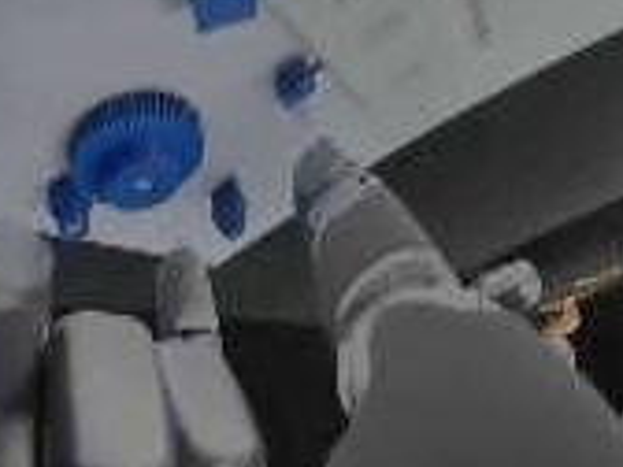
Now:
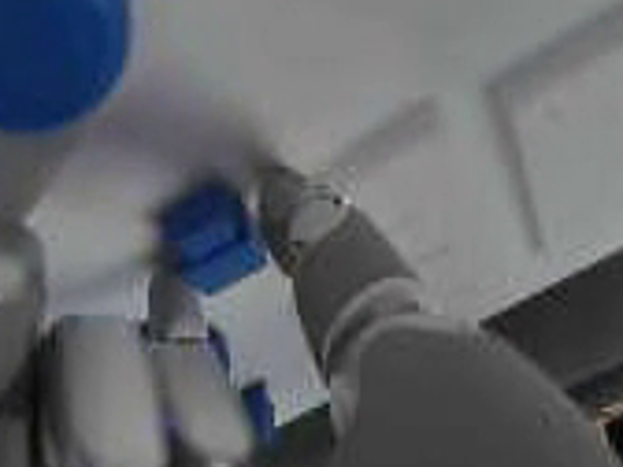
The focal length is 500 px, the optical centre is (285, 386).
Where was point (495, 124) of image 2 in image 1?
out of view
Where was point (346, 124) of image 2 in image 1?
out of view
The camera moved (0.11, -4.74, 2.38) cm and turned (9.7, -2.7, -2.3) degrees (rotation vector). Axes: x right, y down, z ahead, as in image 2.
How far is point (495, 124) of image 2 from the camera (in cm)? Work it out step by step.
Match in image 1: out of view, so can't triangulate
Depth ≈ 12.9 cm
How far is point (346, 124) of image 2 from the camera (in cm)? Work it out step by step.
Match in image 1: out of view, so can't triangulate
Depth ≈ 12.0 cm
